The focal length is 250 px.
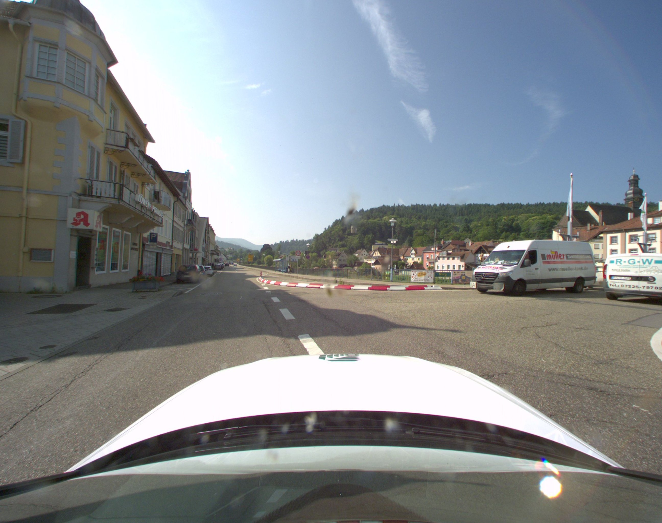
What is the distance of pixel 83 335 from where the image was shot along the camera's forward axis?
522cm

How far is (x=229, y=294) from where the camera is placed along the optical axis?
466 inches

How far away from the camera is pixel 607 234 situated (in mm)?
55338

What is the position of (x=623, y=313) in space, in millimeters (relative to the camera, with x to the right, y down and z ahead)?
(7926, 1455, 6813)

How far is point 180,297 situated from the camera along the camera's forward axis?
1062cm

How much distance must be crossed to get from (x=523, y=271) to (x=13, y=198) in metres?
21.2

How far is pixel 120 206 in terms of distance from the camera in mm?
11800

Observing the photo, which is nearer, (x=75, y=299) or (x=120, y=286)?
(x=75, y=299)

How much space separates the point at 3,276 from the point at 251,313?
424 inches

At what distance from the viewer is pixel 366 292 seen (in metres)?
12.4

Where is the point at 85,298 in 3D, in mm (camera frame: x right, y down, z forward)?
(-9593, 1442, 9516)

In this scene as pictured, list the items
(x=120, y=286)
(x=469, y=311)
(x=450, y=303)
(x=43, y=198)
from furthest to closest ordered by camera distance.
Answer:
(x=120, y=286), (x=43, y=198), (x=450, y=303), (x=469, y=311)

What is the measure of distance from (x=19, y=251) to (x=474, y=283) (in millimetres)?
19465

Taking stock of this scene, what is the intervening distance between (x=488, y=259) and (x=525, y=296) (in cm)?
285

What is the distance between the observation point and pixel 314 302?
8941mm

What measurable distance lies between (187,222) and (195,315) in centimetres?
3675

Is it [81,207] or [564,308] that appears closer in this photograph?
[564,308]

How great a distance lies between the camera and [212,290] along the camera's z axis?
13668 mm

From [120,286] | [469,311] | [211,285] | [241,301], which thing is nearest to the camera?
[469,311]

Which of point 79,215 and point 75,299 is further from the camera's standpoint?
point 79,215

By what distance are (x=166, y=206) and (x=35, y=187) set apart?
11679 mm

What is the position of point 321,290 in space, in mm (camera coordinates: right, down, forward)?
(-754, 1633, 13557)

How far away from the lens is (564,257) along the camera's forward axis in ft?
39.3
